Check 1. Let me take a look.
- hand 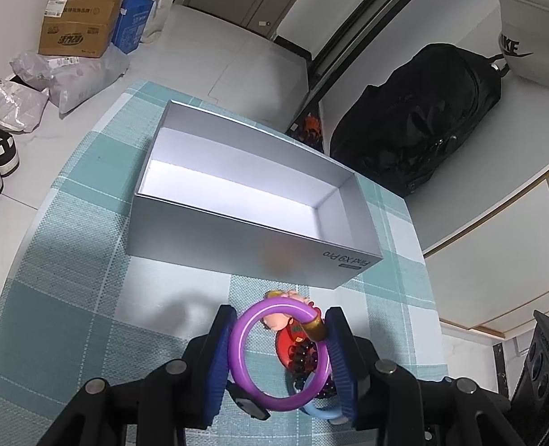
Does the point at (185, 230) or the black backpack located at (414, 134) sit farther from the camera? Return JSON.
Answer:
{"value": "black backpack located at (414, 134)"}
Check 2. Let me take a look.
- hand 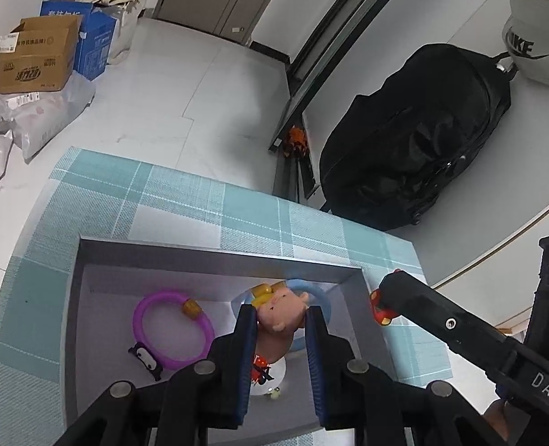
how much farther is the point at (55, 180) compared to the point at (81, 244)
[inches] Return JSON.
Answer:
{"value_in": 2.5}
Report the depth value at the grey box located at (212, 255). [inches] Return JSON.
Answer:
{"value_in": 5.6}
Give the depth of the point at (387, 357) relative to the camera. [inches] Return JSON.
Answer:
{"value_in": 6.0}
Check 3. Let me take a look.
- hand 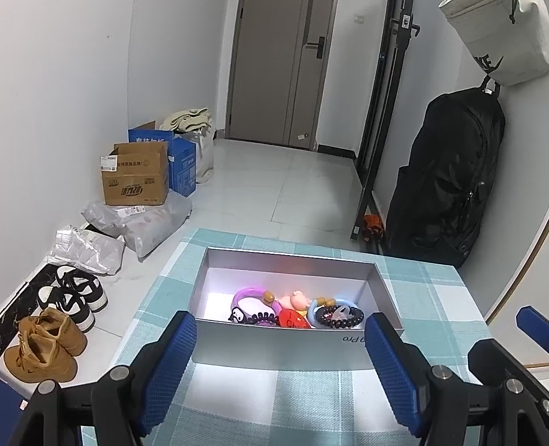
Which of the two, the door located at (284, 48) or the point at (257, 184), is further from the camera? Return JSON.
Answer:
{"value": "door located at (284, 48)"}
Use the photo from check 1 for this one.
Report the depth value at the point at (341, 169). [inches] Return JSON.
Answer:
{"value_in": 9.9}
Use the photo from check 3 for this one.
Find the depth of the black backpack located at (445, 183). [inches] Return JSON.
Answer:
{"value_in": 18.5}
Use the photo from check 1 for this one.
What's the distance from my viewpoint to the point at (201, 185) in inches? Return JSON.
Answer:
{"value_in": 9.1}
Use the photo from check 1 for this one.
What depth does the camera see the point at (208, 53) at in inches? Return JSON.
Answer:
{"value_in": 52.5}
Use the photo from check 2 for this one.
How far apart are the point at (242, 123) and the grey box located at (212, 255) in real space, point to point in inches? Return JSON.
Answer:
{"value_in": 44.2}
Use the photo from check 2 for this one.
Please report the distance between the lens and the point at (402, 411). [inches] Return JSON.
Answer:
{"value_in": 2.2}
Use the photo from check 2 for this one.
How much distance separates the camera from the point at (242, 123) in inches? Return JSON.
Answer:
{"value_in": 45.7}
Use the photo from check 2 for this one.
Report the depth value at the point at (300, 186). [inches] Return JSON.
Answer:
{"value_in": 39.2}
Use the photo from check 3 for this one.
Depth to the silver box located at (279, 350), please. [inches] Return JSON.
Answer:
{"value_in": 8.2}
